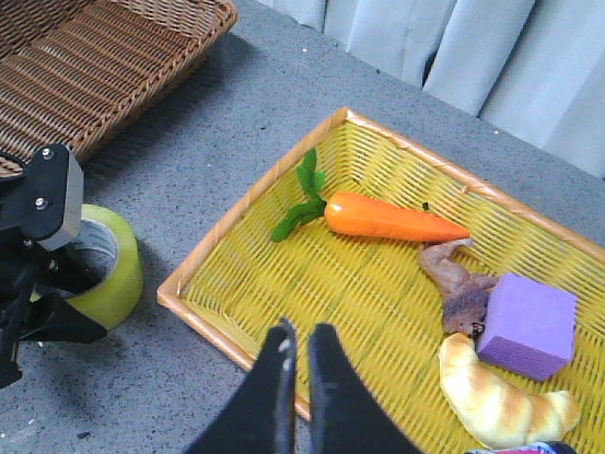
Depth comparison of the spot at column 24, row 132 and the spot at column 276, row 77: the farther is the spot at column 276, row 77.
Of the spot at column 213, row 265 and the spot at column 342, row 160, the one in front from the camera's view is the spot at column 213, row 265.
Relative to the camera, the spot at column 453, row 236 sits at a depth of 20.2 inches.
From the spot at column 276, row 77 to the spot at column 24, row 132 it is 11.6 inches.
